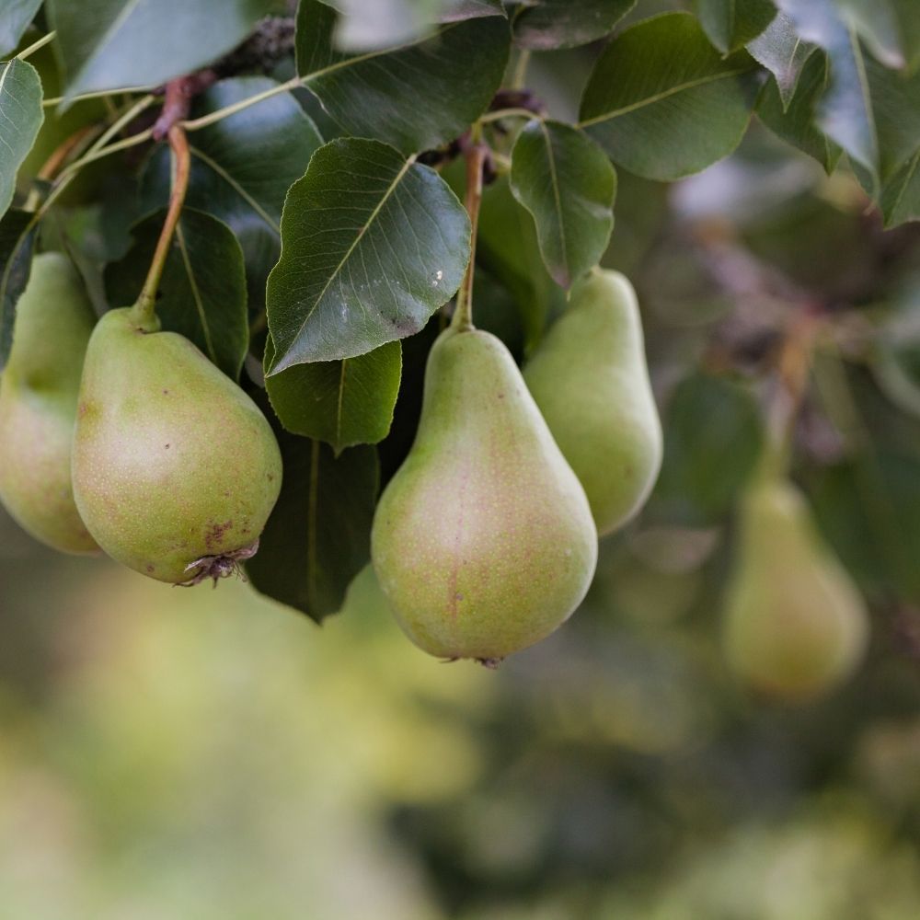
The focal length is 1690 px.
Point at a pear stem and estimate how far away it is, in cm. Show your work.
Position in the image: (166, 233)
Edges: (144, 327), (183, 130)
Size in the image = sqrt((183 - 144)^2 + (327 - 130)^2) = 201 px
Physical size: about 5.7 cm
Distance from the camera = focal length * physical size / size in the image = 1690 * 5.7 / 201 = 47.9 cm
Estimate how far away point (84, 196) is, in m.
0.559
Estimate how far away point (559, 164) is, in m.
0.498
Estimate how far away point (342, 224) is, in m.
0.454
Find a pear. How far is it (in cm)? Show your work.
Position in the image: (481, 513)
Edges: (476, 331), (487, 662)
Size in the image = sqrt((487 - 476)^2 + (662 - 331)^2) = 331 px
Physical size: about 9.3 cm
Distance from the camera = focal length * physical size / size in the image = 1690 * 9.3 / 331 = 47.5 cm
